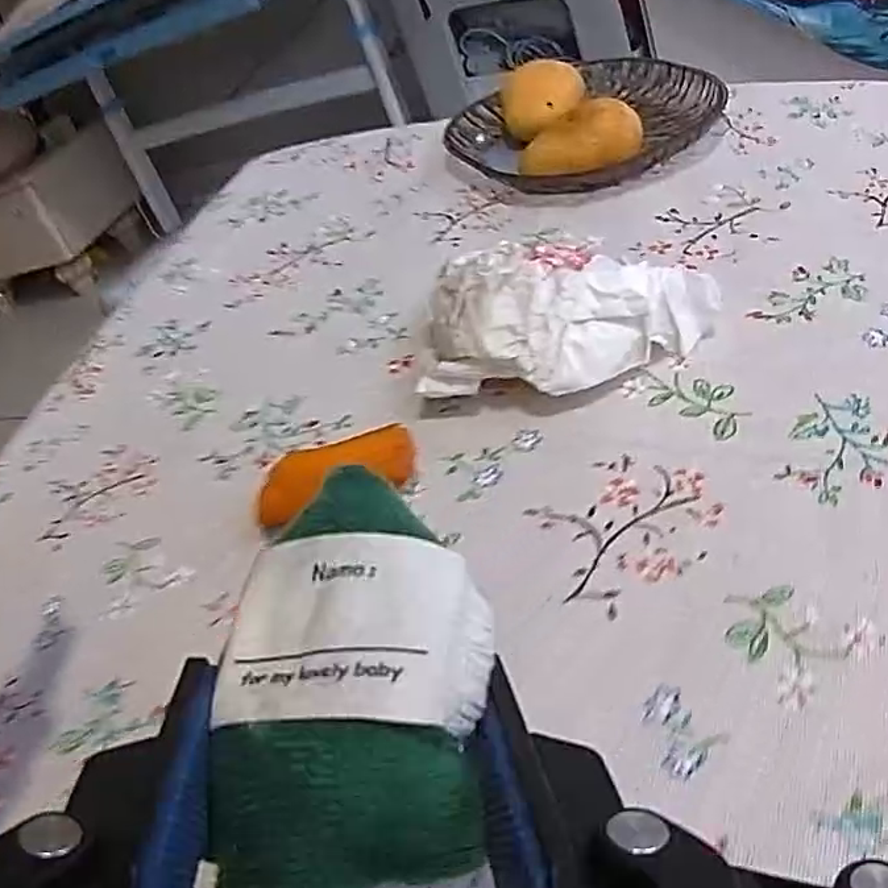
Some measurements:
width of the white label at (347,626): 3.2 cm
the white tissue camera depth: 24.8 cm
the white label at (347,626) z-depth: 10.6 cm
